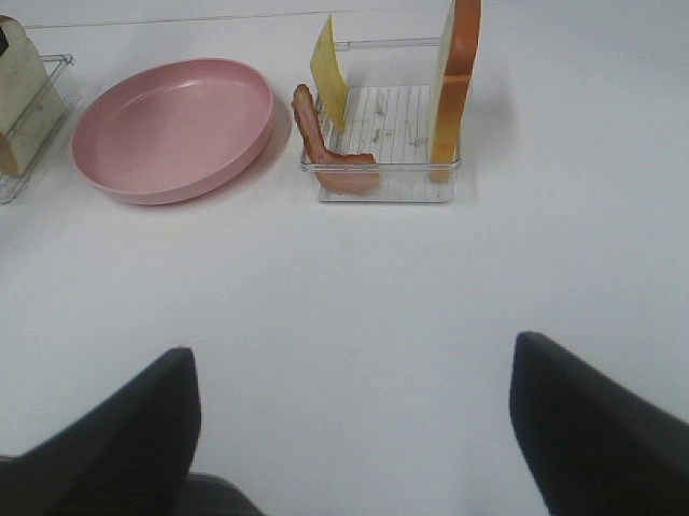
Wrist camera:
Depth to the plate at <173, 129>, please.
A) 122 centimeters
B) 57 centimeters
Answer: B)
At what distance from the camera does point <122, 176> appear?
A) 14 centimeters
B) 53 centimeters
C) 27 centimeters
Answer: B)
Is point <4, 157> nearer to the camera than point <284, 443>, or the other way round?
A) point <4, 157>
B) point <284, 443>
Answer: B)
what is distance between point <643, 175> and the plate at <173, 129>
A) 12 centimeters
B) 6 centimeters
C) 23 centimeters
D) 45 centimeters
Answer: D)
